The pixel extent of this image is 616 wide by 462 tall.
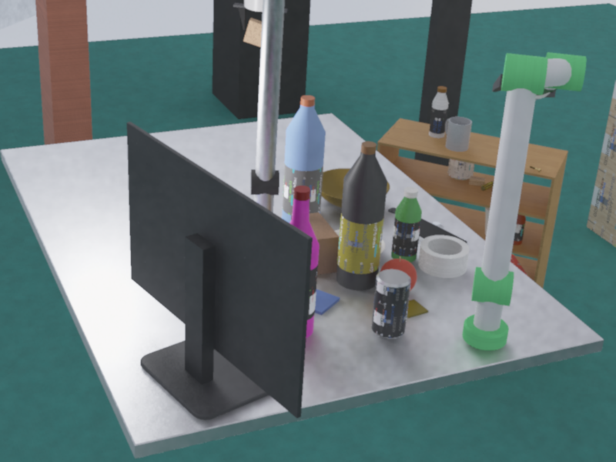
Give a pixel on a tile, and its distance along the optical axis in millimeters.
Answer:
(415,309), 2132 millimeters

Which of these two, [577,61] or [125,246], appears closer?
[577,61]

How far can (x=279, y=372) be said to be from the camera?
168.7 centimetres

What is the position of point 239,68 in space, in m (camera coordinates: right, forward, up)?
(-0.347, 5.378, 0.830)

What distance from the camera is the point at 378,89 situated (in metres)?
6.038

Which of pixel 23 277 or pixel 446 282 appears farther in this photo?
pixel 23 277

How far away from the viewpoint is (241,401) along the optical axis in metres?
1.819

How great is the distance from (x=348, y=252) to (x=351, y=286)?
0.255 feet

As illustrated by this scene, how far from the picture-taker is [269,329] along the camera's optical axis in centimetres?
168.1

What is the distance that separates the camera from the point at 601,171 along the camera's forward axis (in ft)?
14.639

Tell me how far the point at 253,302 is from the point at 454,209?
2.096 metres

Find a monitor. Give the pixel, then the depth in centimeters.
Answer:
(217, 283), 177.5 centimeters

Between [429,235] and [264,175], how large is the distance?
438mm

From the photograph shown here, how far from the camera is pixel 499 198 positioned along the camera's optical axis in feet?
6.300

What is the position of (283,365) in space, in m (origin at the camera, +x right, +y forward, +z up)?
(-0.038, 1.673, -0.213)

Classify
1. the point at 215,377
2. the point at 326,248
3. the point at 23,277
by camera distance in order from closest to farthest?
the point at 215,377 < the point at 326,248 < the point at 23,277

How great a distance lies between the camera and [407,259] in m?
2.310

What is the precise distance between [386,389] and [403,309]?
0.183 m

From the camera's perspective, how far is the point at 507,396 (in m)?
3.462
